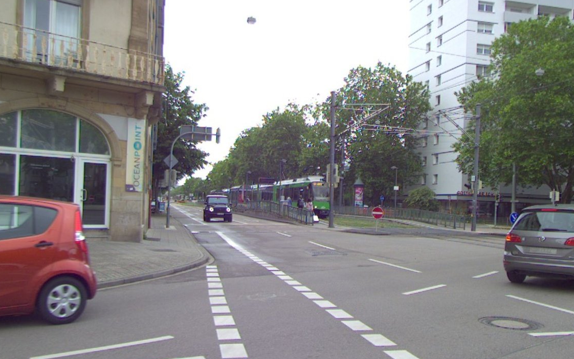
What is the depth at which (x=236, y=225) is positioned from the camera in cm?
2626

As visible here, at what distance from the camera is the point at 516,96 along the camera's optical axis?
47163 mm

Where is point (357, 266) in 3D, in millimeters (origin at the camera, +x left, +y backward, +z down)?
(-1591, -11376, 1904)

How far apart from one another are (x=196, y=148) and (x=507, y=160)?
118 feet

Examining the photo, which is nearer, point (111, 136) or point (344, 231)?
point (111, 136)

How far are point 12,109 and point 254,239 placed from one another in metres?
9.18

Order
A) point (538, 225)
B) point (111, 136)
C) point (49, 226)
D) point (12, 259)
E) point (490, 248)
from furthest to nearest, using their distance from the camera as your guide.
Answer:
point (490, 248)
point (111, 136)
point (538, 225)
point (49, 226)
point (12, 259)

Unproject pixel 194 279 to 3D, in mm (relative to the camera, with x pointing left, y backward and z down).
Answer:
(1711, -9116, 1770)

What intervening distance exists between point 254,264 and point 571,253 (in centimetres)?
631

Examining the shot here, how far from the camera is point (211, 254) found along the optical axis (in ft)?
44.6

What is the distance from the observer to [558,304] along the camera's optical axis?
24.6ft

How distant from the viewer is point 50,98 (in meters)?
14.2

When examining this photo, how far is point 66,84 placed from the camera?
1448 centimetres

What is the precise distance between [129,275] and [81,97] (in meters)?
9.54

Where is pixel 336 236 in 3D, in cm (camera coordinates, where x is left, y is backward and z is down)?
(-201, -2037, 220)

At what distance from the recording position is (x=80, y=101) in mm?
14735

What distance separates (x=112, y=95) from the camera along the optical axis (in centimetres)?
1533

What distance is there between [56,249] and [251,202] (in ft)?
155

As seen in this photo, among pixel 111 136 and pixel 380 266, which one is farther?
pixel 111 136

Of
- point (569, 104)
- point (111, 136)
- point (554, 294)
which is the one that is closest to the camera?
point (554, 294)

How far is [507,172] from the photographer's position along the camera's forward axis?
62692 millimetres

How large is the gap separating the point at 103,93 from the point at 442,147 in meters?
62.6

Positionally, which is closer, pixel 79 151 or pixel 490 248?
pixel 79 151
